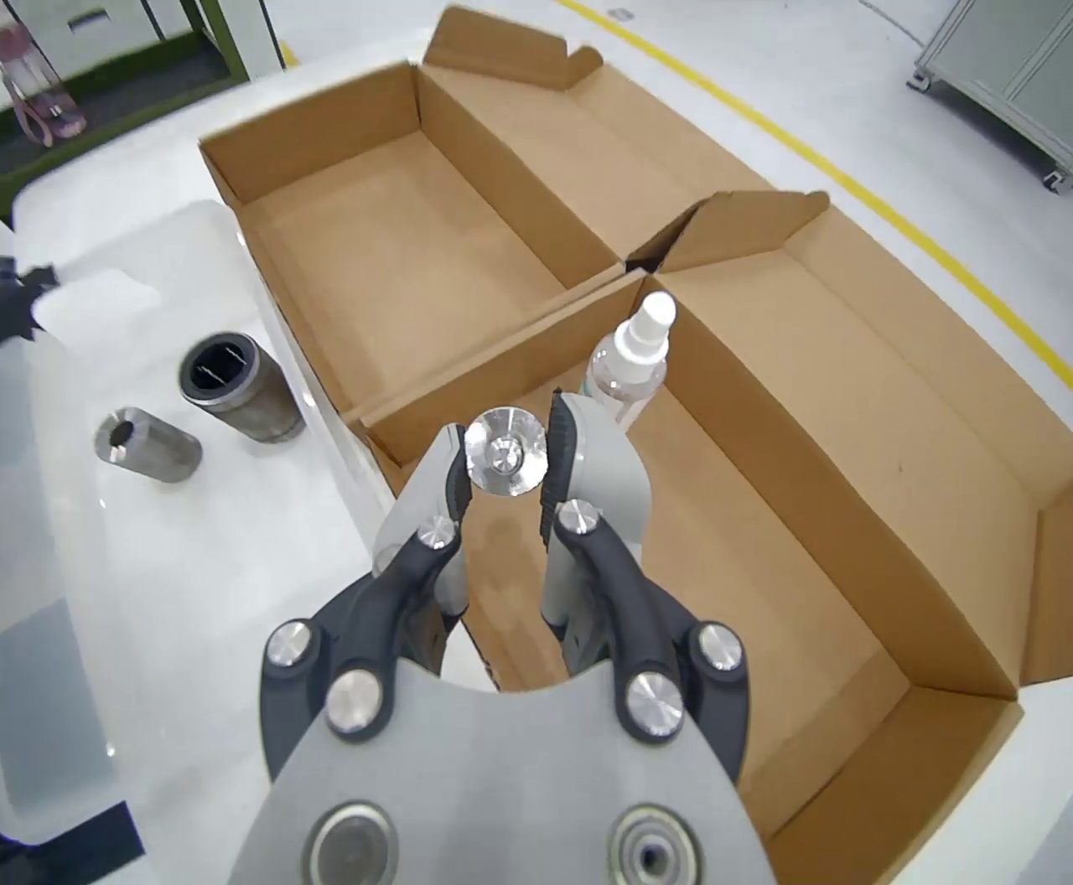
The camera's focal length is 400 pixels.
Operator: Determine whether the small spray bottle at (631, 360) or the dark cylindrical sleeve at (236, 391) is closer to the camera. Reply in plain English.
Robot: The small spray bottle, by the look of it.
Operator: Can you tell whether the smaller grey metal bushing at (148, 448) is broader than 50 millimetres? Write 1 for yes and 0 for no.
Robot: 0
